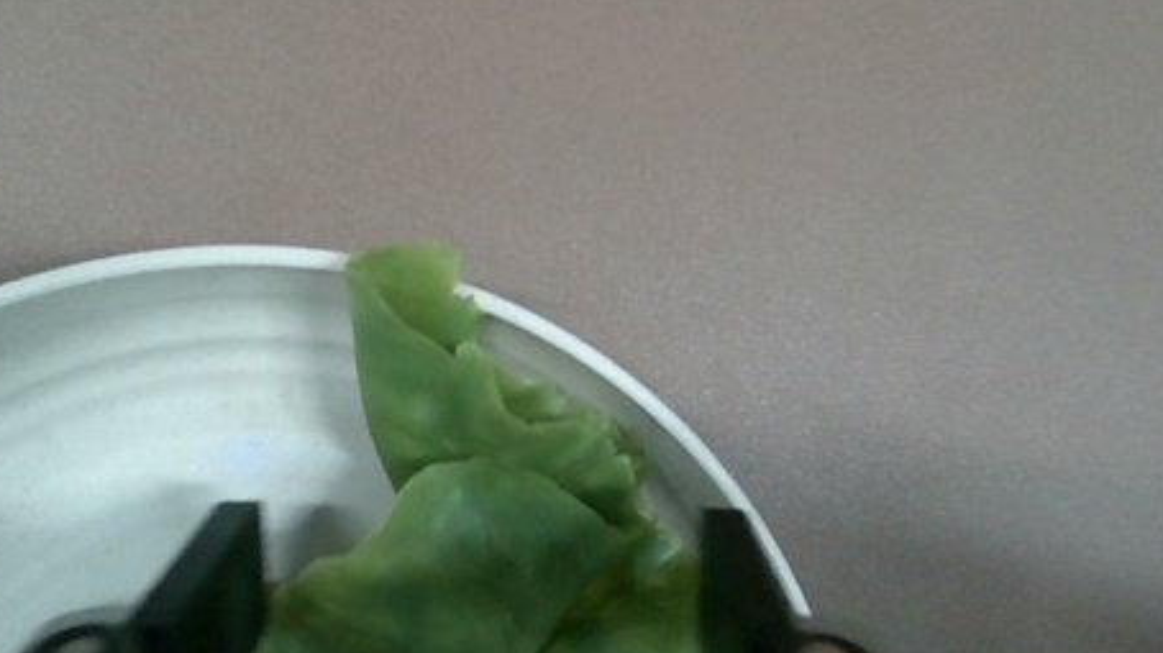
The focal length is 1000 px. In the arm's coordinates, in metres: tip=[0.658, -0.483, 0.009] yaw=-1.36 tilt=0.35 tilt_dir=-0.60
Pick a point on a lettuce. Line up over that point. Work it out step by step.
Lettuce: pixel (487, 577)
Spot straight below the gripper: (481, 575)
Error right in the picture: about -0.002 m
Error up in the picture: about 0.004 m
Picture right, in the arm's axes = (cos(yaw), sin(yaw)) = (cos(-1.36), sin(-1.36)) = (0.209, -0.978)
Picture up, in the arm's axes = (-sin(yaw), cos(yaw)) = (0.978, 0.209)
Move = error right * picture right + error up * picture up = -0.002 * (0.209, -0.978) + 0.004 * (0.978, 0.209) = (0.003, 0.003) m
Target = tip + move = (0.658, -0.483) + (0.003, 0.003) = (0.661, -0.480) m
Distance to move = sqrt(0.003^2 + 0.003^2) = 0.004 m
Lined up already (within 0.02 m)? 0.004 < 0.02, so yes
